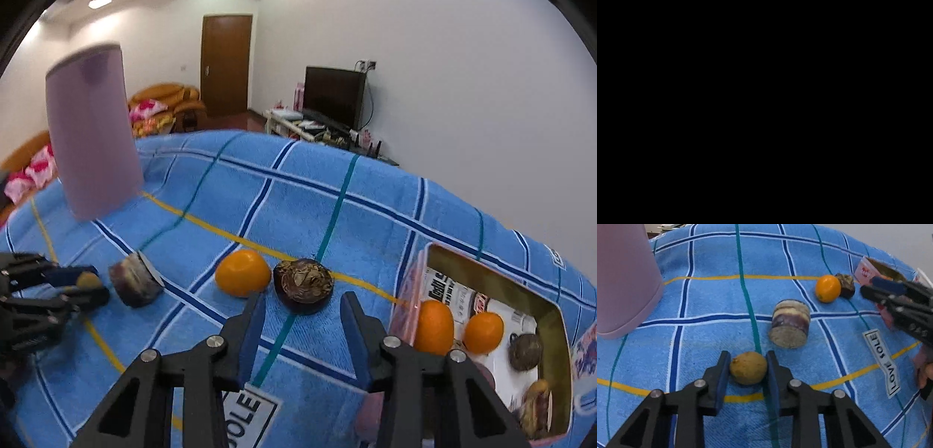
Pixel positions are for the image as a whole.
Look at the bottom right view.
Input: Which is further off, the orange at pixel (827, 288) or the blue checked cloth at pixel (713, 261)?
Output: The blue checked cloth
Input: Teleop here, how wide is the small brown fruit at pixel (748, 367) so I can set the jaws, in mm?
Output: 28 millimeters
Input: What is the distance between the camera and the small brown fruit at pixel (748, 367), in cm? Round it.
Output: 10 centimeters
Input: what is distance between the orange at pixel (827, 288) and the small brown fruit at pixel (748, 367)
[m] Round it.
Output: 0.14 meters
